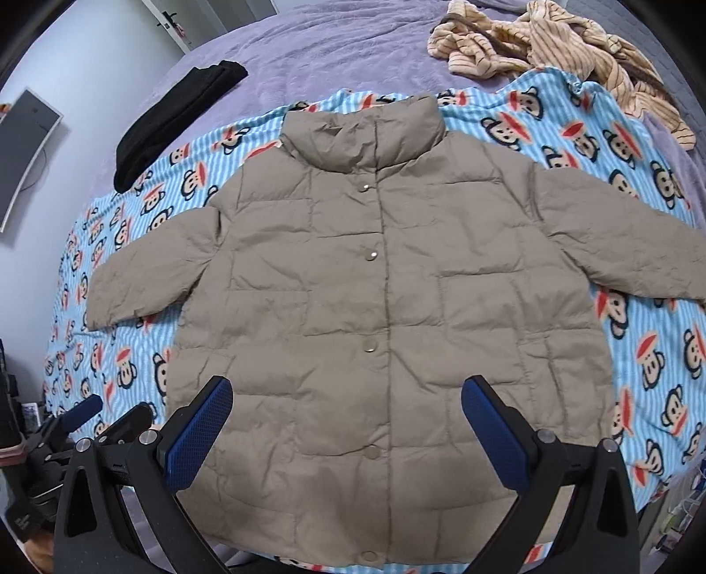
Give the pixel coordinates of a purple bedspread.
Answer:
[331,48]

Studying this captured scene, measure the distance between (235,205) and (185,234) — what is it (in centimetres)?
9.7

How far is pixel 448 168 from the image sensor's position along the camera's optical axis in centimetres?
29.9

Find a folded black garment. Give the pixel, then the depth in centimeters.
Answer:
[172, 123], 47.5 centimeters

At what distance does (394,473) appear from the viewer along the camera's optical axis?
0.212 m

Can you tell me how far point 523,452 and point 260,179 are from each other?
0.390 meters

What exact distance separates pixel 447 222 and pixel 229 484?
39.6 centimetres

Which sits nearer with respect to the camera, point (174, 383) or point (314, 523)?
point (314, 523)

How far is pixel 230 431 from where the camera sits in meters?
0.255

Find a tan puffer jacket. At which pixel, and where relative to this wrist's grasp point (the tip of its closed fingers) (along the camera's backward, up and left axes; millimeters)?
[375, 287], offset (-149, 51, -30)

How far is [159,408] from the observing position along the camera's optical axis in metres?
0.325

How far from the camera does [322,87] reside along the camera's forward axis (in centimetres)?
43.4

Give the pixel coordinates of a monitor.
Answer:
[26, 149]

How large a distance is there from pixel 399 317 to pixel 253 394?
6.71 inches

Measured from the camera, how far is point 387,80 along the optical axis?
410 millimetres

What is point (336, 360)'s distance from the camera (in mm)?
253

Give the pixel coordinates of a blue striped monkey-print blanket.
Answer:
(639, 353)

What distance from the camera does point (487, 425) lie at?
8.5 cm

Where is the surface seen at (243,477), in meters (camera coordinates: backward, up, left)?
(-0.233, -0.190, 0.110)

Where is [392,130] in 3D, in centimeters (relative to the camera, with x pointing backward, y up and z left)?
(-30.3, 22.6, -6.2)

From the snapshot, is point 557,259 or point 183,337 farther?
point 183,337
